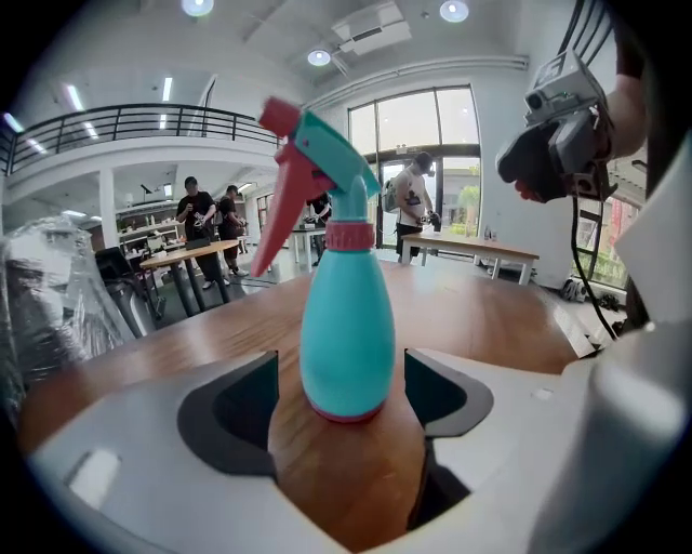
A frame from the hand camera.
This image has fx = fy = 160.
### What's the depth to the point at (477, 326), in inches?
Around 8 inches.

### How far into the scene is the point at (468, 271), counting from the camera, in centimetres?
Depth: 263 centimetres.

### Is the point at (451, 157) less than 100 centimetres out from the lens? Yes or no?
no

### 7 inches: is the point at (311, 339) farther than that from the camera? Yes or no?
no

